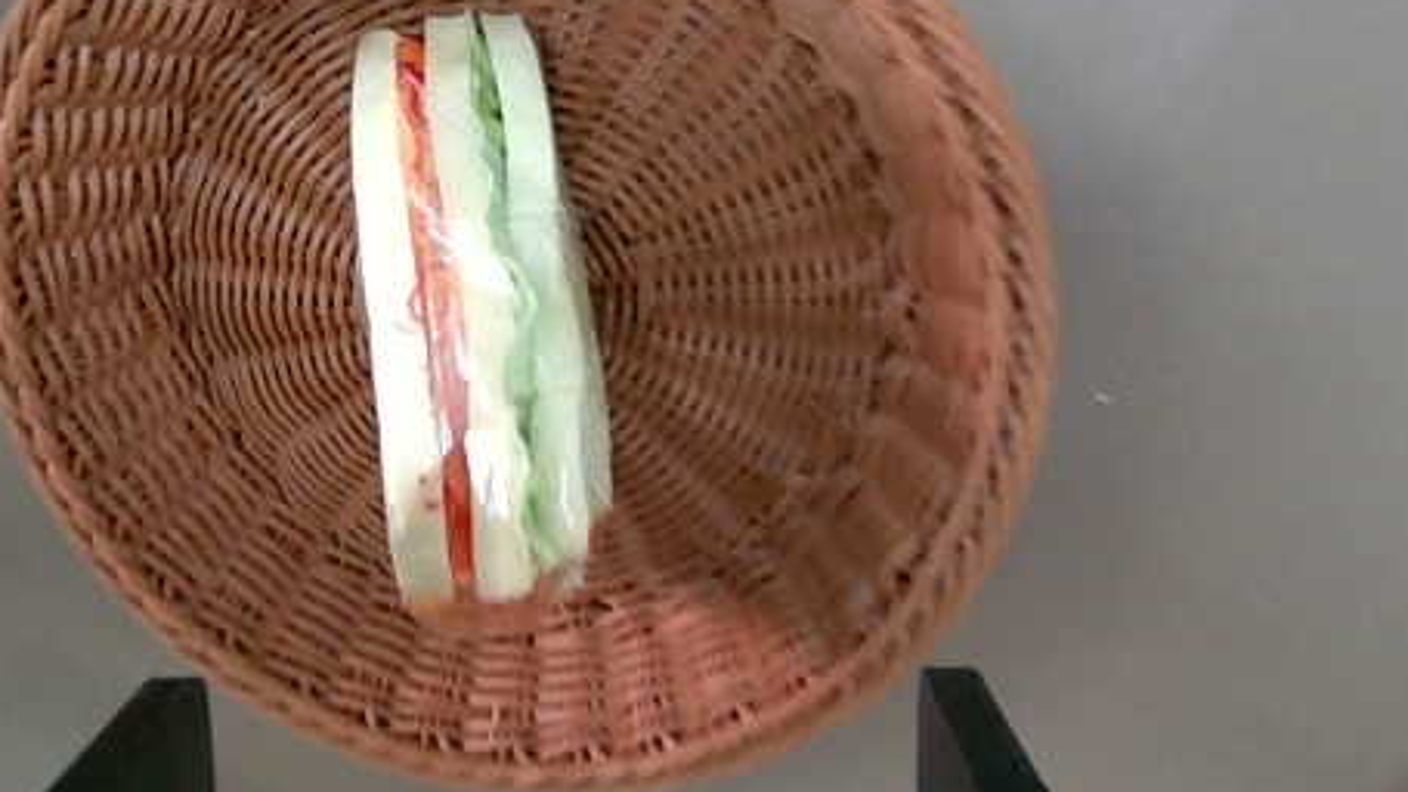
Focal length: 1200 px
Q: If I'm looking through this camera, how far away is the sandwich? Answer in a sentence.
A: Looking through the camera, the sandwich is about 28.3 centimeters away.
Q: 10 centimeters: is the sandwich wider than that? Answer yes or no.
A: no
